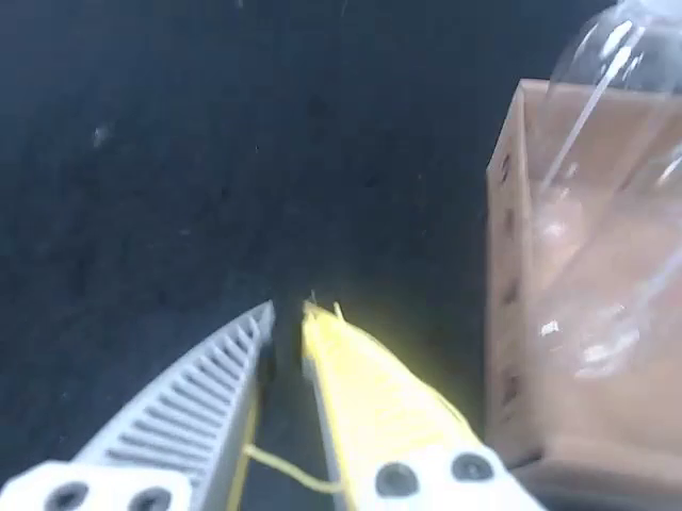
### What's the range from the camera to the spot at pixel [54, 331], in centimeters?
The spot at pixel [54, 331] sits about 20.3 cm away.

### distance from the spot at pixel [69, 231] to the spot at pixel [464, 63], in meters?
Around 0.250 m.

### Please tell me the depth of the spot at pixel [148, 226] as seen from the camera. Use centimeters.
23.5 cm or so.

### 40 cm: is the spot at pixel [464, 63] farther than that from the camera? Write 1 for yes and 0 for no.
0

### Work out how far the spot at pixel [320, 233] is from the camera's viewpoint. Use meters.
0.233 m or so.

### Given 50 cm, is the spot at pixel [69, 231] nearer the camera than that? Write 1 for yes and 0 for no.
1

